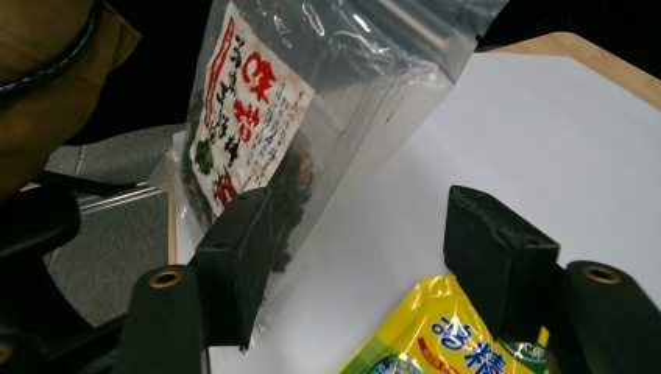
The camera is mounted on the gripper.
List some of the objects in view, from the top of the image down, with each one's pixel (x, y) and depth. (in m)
black office chair: [624, 30], 1.239 m
brown bag: [35, 123], 0.278 m
yellow seasoning packet: [435, 328], 0.228 m

